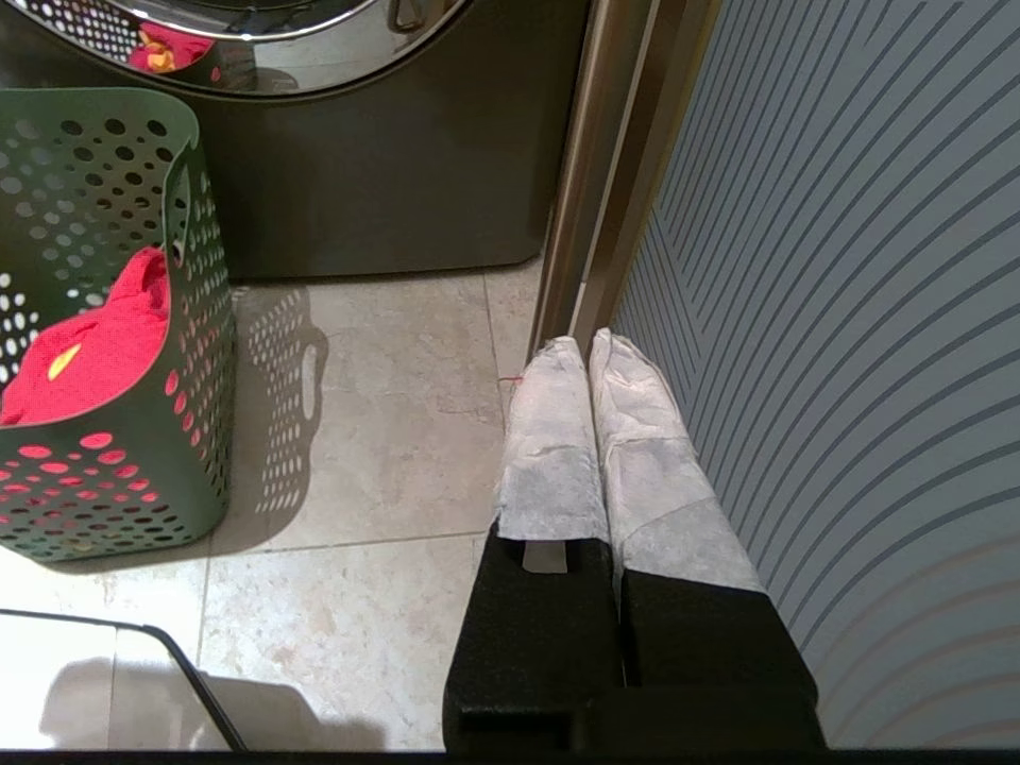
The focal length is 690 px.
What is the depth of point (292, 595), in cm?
73.4
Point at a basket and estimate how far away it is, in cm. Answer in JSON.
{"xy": [6, 213], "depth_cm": 74.7}
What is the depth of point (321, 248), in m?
0.94
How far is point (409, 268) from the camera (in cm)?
100.5
